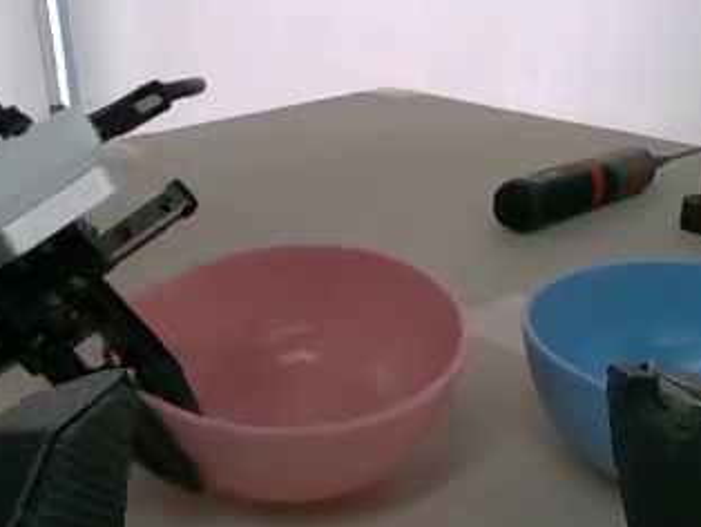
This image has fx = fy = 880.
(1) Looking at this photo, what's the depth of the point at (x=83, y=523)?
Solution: Its depth is about 0.079 metres.
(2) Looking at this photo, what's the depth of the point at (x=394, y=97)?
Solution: Its depth is about 0.991 metres.
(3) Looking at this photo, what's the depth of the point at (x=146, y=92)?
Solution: Its depth is about 0.339 metres.
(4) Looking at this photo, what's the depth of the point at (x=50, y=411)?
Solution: Its depth is about 0.083 metres.
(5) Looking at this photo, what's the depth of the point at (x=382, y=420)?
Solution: Its depth is about 0.280 metres.
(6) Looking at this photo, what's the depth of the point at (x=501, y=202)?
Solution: Its depth is about 0.583 metres.
